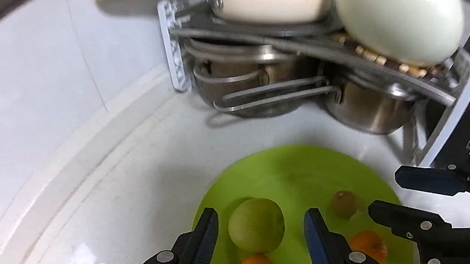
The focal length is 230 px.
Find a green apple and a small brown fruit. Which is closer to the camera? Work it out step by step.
Green apple: at (256, 225), depth ≈ 17.7 cm
Small brown fruit: at (344, 204), depth ≈ 21.3 cm
Comparison: 17.7 < 21.3
Closer to the camera: green apple
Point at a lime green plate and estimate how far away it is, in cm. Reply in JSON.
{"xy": [293, 171], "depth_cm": 25.9}
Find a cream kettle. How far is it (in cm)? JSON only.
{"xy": [398, 10], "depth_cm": 14.8}
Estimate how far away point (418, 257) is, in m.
0.19
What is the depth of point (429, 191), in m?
0.14
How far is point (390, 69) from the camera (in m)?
0.20
